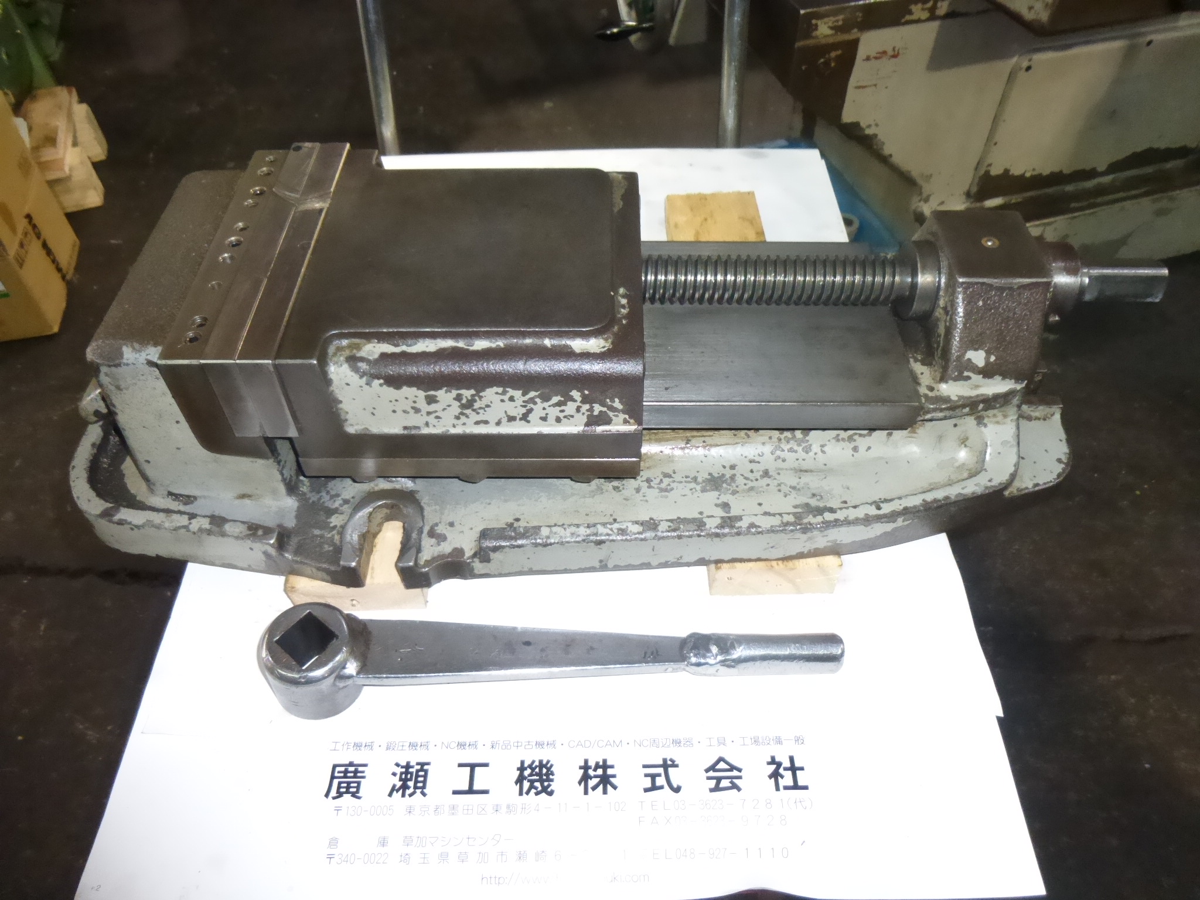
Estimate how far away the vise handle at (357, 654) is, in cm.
42.3
